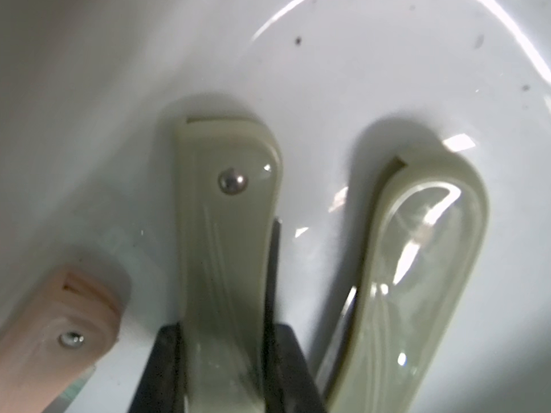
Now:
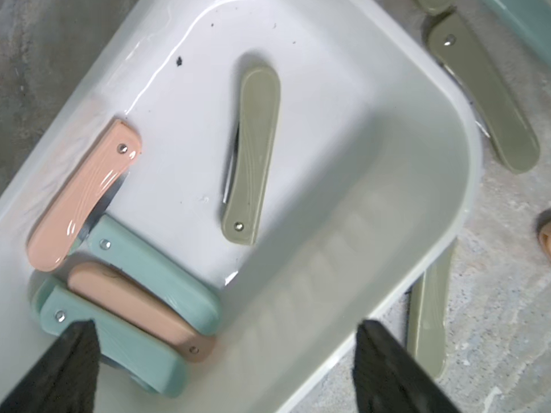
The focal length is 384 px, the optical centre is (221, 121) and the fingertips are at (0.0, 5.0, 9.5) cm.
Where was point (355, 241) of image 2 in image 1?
out of view
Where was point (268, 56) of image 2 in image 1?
[454, 122]
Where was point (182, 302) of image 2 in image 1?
out of view
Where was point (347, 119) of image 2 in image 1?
out of view
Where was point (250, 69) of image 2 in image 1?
[401, 171]
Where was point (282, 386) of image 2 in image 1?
out of view
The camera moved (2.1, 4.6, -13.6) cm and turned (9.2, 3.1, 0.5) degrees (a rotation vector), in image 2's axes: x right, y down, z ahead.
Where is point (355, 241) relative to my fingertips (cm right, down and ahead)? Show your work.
In image 1: out of view, so can't triangulate
Depth by eye ≈ 22.1 cm
Right of the camera ≈ 7.7 cm
Down from the camera ≈ 6.5 cm
From the fingertips = (right, down, depth) − fingertips = (7.7, 6.5, 22.1) − (0.0, 5.0, 9.5) = (7.7, 1.5, 12.6) cm
If I closed now, would that point be between the fingertips? no
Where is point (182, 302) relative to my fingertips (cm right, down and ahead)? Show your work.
In image 1: out of view, so can't triangulate
Depth by eye ≈ 23.7 cm
Right of the camera ≈ -2.4 cm
Down from the camera ≈ 10.5 cm
From the fingertips = (right, down, depth) − fingertips = (-2.4, 10.5, 23.7) − (0.0, 5.0, 9.5) = (-2.4, 5.5, 14.2) cm
If I closed now, would that point be between the fingertips? no
